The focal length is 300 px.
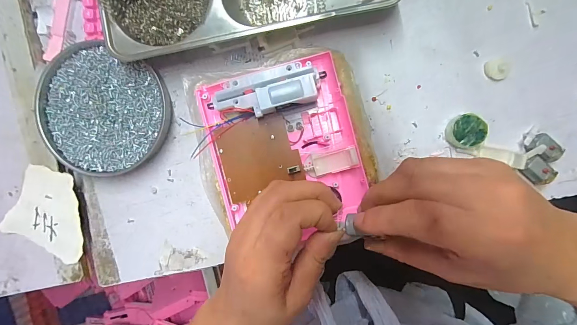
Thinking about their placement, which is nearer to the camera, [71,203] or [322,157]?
[322,157]

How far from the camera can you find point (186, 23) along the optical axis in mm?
284

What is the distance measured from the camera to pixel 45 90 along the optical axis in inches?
12.43

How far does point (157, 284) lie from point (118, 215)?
703 mm

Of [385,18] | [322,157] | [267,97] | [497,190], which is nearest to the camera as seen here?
[497,190]

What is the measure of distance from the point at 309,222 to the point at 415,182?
67 millimetres

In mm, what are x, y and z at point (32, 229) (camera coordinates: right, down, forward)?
(-279, 73, 328)

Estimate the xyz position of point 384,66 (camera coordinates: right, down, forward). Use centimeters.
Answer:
(10.0, -9.9, 31.2)

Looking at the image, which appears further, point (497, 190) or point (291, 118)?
point (291, 118)

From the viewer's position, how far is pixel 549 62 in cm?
29.9

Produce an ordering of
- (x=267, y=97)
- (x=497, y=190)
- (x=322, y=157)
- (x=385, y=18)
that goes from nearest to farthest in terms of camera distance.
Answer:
(x=497, y=190), (x=267, y=97), (x=322, y=157), (x=385, y=18)

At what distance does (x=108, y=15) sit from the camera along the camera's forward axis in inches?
11.27

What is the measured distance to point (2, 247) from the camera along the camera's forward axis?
13.13 inches

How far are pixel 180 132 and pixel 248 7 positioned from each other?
0.149 metres

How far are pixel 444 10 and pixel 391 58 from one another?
7.0 centimetres

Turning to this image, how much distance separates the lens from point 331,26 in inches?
12.23

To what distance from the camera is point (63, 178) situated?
32.0 cm

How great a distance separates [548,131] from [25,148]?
546mm

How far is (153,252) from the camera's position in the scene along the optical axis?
337 millimetres

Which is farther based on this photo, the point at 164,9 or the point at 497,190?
the point at 164,9

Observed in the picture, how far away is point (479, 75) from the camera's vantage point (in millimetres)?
304

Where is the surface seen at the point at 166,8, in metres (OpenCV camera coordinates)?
(-0.114, -0.144, 0.282)

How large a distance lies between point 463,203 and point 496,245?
24mm
